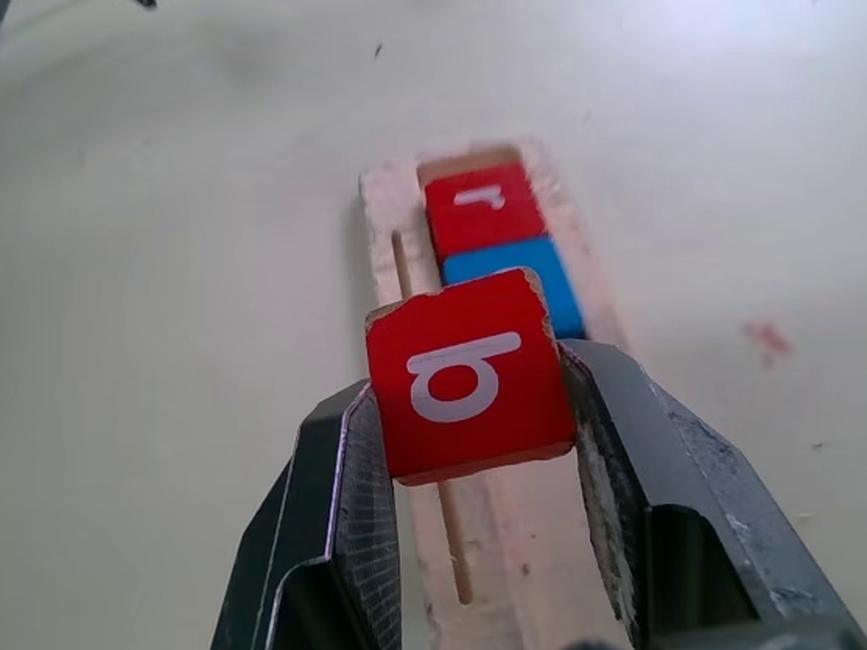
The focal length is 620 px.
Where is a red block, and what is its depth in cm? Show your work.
Pixel: (463, 358)
Edges: (376, 395), (558, 357)
Size in pixels = sqrt((558 - 376)^2 + (395 - 357)^2) = 186 px
Real size ≈ 3.0 cm
Depth = focal length * real size / size in pixels = 620 * 3.0 / 186 = 10.0 cm
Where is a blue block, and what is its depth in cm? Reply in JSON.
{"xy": [536, 254], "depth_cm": 17.0}
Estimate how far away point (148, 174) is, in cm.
22.3
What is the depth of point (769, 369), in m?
0.16
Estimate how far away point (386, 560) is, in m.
0.08
